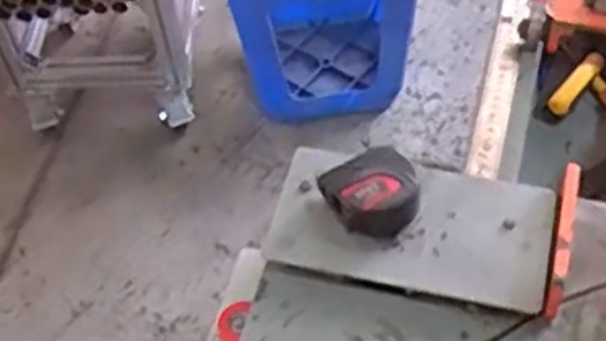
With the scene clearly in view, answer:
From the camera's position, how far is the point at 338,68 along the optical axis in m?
1.716

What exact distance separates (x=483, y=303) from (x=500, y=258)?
3.5cm

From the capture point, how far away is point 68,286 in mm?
1466

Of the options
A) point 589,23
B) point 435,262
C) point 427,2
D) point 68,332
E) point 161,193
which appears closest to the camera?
point 435,262

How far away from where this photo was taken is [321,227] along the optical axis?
2.205ft

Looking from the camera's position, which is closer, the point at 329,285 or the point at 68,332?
the point at 329,285

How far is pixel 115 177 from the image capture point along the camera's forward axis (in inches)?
62.10

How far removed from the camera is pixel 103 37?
5.895 feet

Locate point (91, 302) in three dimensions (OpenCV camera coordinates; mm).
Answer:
(-333, 207, 1440)

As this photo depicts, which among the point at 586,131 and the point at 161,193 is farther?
the point at 161,193

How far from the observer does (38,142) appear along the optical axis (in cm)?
160.1

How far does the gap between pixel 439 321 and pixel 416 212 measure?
7.9cm

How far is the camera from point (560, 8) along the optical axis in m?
0.841

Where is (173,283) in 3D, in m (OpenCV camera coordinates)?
(-0.208, 0.181, 1.470)

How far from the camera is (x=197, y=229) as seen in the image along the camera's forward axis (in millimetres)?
1513

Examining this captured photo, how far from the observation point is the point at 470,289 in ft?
2.140

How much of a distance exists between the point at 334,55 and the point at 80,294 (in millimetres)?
653

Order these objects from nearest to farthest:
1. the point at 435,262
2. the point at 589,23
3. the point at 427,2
the point at 435,262 → the point at 589,23 → the point at 427,2

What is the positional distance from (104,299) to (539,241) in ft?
3.060

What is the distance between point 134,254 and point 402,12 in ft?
1.941

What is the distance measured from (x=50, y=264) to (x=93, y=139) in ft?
0.799

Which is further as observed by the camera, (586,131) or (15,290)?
(15,290)

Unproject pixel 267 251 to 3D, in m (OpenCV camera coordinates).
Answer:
(-0.026, 0.059, 0.674)
